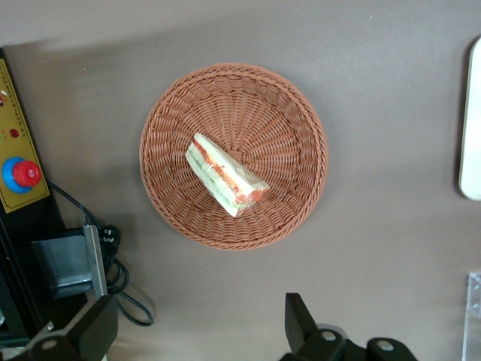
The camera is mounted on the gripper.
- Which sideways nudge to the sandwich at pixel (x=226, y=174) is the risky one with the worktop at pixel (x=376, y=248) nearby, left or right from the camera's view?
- right
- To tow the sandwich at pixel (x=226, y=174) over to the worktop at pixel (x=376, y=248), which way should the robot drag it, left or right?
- right
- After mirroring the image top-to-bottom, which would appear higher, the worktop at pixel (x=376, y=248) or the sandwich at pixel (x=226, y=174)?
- the worktop
